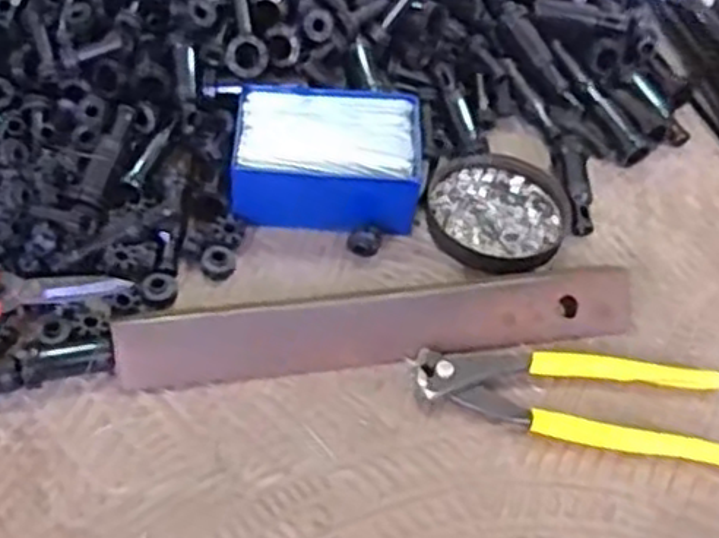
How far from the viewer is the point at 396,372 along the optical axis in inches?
19.51

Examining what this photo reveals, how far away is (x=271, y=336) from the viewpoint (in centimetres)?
49.1

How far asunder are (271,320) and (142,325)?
2.66 inches

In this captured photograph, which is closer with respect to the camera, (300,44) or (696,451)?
(696,451)

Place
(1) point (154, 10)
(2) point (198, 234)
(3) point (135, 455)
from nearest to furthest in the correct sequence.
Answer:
(3) point (135, 455), (2) point (198, 234), (1) point (154, 10)

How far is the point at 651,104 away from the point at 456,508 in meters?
0.334

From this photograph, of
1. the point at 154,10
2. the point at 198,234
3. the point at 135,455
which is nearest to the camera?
the point at 135,455

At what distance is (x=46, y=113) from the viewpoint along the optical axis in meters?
0.567

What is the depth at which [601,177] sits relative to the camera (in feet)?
2.003

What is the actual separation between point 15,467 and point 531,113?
1.301 ft

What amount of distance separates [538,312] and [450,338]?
0.053 m

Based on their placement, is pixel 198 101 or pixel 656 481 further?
pixel 198 101

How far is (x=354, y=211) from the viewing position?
548mm

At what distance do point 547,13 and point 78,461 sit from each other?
43.1 cm

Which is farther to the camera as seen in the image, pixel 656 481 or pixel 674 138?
pixel 674 138

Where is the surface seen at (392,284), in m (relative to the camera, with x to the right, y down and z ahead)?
(0.019, 0.009, 0.533)

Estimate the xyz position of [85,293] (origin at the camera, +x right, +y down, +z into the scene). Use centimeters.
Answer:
(-14.7, 1.3, 49.0)

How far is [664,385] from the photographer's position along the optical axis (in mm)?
508

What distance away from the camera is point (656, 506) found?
462 mm

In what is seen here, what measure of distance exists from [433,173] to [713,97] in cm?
22.0

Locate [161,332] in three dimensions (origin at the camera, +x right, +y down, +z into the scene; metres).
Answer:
(-0.104, 0.033, 0.479)

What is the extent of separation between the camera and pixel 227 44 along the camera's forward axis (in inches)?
22.68

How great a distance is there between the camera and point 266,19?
571mm
